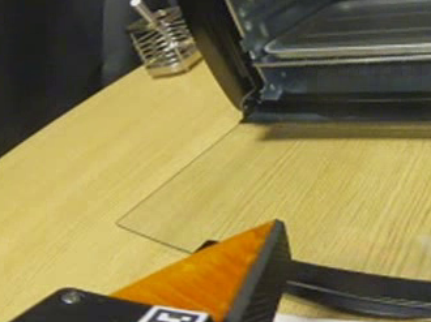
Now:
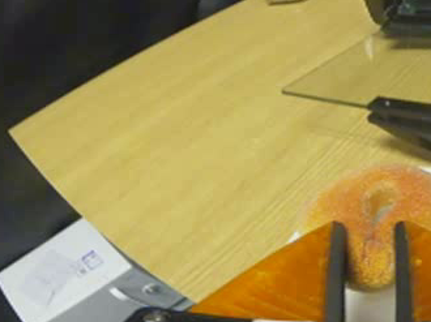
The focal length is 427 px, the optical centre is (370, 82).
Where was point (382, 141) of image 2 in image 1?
hidden
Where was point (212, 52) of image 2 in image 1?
[87, 139]
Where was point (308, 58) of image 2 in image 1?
[174, 148]
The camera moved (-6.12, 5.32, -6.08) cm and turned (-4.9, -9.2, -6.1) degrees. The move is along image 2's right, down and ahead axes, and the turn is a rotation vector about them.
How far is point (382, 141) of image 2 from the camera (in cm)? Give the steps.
Match in image 1: hidden, so can't triangulate
Depth by eye ~ 29.4 cm
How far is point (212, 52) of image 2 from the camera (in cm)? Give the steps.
Match in image 1: (87, 139)
Lens distortion: too large to triangulate
Depth by eye ~ 54.9 cm
